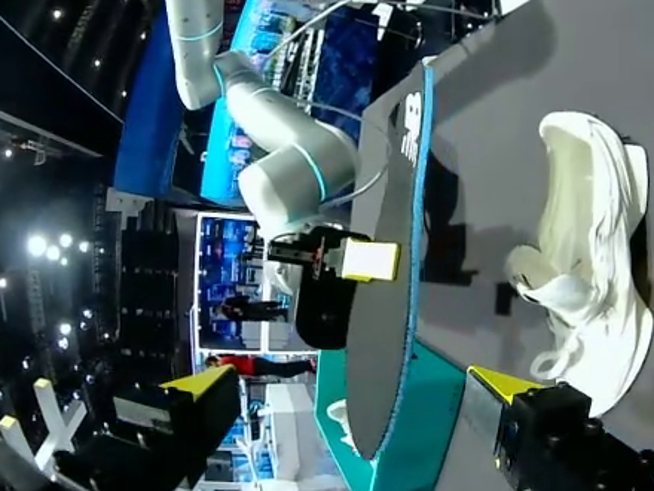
is the point at (437,274) further away than 20 cm from cam
(Y/N) -> Y.
What's the straight distance from the point at (146,109) over to the point at (437,274), in centimeters? Round it. -> Estimated: 231 cm.
I wonder if the point at (439,220) is further away from the camera than the point at (113,378). (Y/N) -> N.
